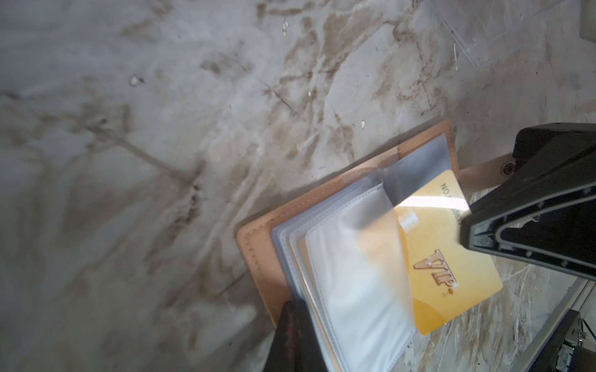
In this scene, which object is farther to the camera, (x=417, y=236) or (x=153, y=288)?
(x=417, y=236)

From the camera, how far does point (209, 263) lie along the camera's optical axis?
82 millimetres

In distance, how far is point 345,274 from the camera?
0.330 feet

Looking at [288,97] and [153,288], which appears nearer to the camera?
[153,288]

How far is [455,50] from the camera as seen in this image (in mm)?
156

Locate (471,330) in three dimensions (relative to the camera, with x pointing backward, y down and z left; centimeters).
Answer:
(-18.6, 11.4, -15.8)

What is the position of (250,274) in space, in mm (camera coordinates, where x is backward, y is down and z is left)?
(-90, 32, 19)

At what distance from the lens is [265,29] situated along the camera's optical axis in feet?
0.29

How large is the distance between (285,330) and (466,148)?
0.19 metres

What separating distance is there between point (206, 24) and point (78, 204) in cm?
7.2

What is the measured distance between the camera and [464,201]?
112 millimetres

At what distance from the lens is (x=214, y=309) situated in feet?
0.27

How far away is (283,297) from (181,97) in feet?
0.28

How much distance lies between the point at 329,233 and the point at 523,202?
9.4 cm

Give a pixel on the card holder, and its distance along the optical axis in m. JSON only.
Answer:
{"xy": [258, 248], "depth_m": 0.089}

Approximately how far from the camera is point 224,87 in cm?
8.2

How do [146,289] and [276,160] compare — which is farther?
[276,160]

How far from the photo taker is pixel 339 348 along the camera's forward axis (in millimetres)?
99
